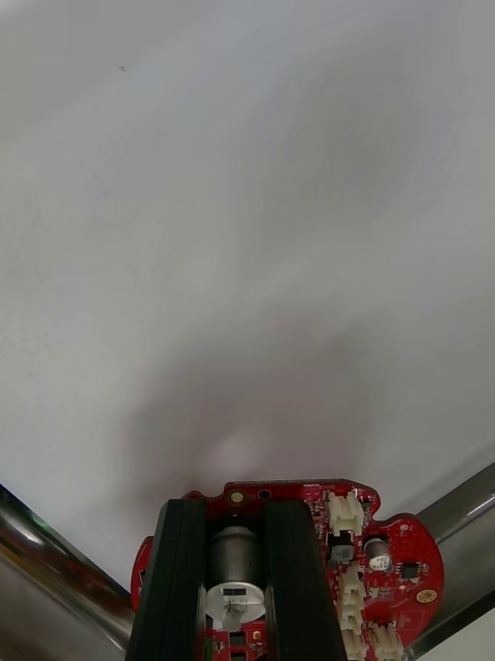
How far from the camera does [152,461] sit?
132 millimetres

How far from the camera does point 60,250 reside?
107mm

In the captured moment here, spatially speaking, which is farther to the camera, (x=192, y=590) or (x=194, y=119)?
(x=194, y=119)

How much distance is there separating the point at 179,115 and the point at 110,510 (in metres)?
0.123

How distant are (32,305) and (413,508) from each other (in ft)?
0.530

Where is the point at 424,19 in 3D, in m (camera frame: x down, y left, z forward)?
(-0.081, -0.050, 0.108)

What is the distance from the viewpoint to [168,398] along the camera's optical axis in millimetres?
126

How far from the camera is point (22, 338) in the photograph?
0.366 ft

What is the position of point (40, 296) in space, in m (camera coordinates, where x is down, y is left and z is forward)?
(-0.006, 0.053, 0.109)

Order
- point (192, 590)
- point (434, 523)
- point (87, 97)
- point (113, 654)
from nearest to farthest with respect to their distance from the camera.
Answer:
point (192, 590), point (87, 97), point (113, 654), point (434, 523)

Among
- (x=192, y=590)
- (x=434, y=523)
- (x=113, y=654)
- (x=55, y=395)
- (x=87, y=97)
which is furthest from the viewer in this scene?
(x=434, y=523)

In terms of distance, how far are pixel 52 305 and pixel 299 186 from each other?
0.076 m

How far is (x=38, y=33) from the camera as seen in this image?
0.092 metres

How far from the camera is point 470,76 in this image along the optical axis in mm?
115

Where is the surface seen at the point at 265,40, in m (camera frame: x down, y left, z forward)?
(-0.071, -0.007, 0.102)

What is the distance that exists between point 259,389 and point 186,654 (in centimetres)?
7.7

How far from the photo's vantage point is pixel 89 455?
0.416 ft

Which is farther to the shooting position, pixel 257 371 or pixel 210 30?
pixel 257 371

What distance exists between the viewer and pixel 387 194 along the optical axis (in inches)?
4.77

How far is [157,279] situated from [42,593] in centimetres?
11.1

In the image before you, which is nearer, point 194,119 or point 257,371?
point 194,119

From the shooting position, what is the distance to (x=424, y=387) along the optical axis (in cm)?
14.7
